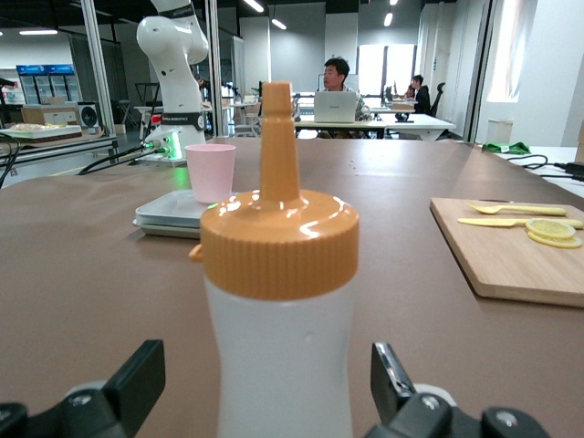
If I wanted my jaws lined up with the pink cup near <211, 172>, how far would I slide sideways? Report lengths in inches. Roughly is fine. Format: JSON Count left as positive.
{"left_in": 4}
Operator question: how far should I jog the arm left/right and up/down to center on the sauce near <278, 302>? Report lengths in inches. Roughly is fine. Format: JSON Count left and up as positive.
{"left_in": 0, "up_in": 2}
My hand camera: how far up or down to the pink cup near <211, 172> from my aim? Report lengths in inches. Roughly is fine. Format: JSON Count up as positive.
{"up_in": 3}
